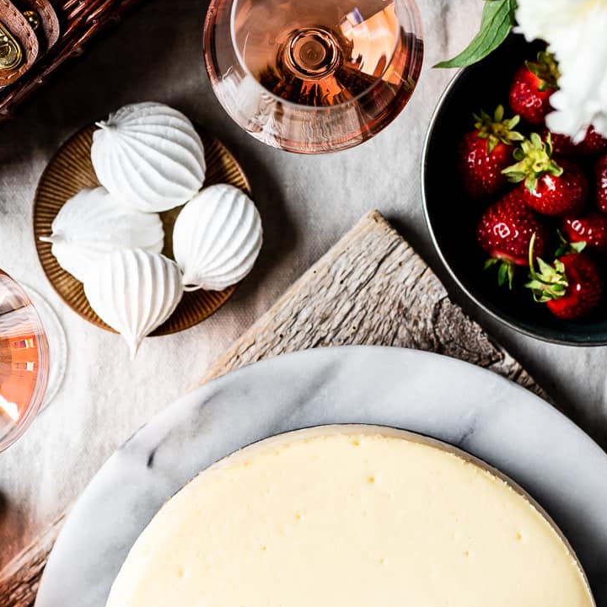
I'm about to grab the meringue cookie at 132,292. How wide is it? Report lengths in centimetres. Approximately 4.3 centimetres
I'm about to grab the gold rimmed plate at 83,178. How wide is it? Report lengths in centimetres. Approximately 10.3 centimetres
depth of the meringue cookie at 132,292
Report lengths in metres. Approximately 0.768 metres
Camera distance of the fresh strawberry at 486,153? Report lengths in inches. Approximately 30.3 inches
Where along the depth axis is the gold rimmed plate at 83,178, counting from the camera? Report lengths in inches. Approximately 31.7 inches
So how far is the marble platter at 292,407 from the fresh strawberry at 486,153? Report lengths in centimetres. Approximately 14.2 centimetres
